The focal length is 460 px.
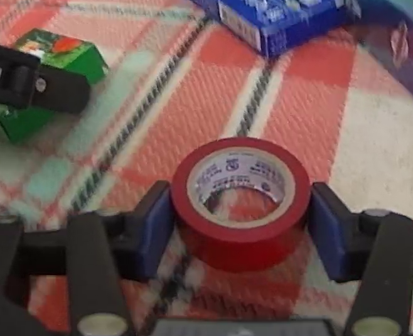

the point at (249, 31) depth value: 239 mm.
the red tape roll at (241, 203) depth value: 153 mm.
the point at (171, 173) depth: 194 mm.
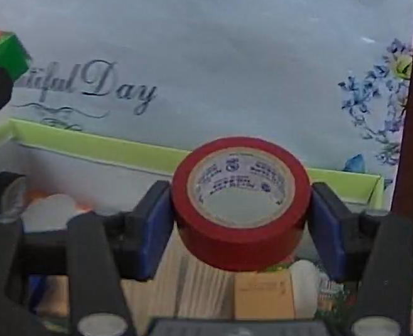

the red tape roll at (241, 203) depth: 134 mm.
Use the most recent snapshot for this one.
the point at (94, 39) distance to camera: 289 mm.
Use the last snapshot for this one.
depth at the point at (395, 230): 89 mm.
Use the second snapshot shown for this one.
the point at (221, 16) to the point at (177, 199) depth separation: 126 mm.
